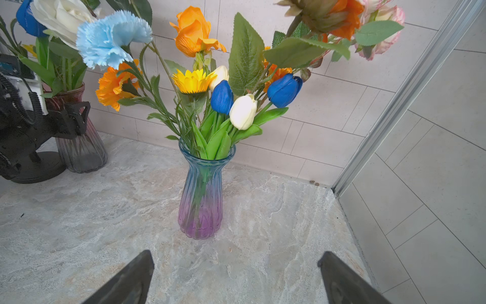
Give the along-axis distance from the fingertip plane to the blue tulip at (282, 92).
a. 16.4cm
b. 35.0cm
a
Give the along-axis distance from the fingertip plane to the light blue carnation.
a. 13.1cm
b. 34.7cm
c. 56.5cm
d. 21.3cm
a
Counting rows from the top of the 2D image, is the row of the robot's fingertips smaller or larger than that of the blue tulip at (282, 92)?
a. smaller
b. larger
b
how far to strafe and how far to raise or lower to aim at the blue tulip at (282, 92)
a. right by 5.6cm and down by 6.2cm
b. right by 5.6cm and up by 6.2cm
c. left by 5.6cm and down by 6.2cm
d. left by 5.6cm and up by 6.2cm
b
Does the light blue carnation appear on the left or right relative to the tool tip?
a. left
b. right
a
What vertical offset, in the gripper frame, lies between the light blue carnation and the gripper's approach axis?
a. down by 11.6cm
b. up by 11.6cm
b
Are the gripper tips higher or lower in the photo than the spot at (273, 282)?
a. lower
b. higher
b
